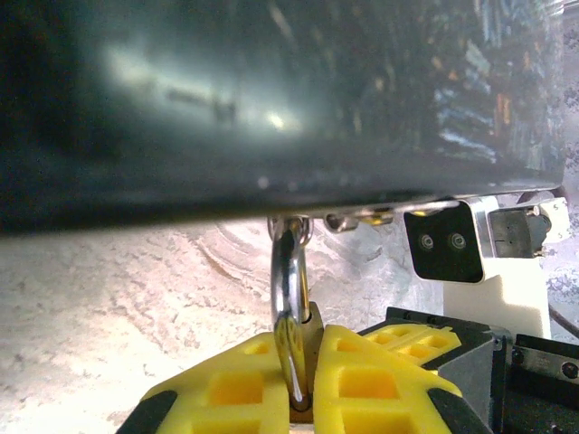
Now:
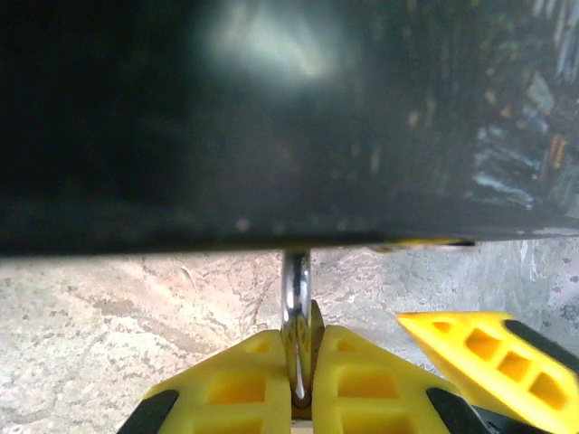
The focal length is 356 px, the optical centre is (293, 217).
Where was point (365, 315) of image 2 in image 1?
hidden
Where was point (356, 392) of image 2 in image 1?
on the gripper
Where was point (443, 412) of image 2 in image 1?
on the gripper
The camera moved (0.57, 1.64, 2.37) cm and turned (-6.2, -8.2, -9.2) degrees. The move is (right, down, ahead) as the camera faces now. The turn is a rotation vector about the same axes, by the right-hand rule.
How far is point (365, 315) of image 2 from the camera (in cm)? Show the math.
Same point in image 1: hidden, so can't triangulate
Depth: about 19.1 cm
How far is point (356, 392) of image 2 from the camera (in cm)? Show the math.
Same point in image 1: it moves with the camera, so can't triangulate
Depth: about 7.1 cm
